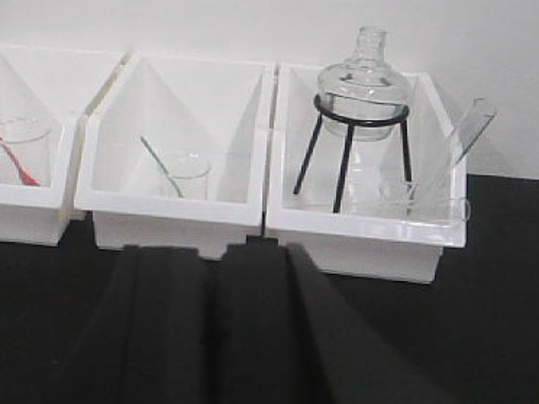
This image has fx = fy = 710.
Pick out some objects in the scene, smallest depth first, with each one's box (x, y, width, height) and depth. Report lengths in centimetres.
white plastic bin: [267, 64, 198, 218]; 55.0 cm
black tripod stand: [293, 94, 118, 119]; 58.6 cm
clear glass bottle: [319, 26, 92, 116]; 58.8 cm
white plastic bin: [75, 55, 200, 203]; 76.4 cm

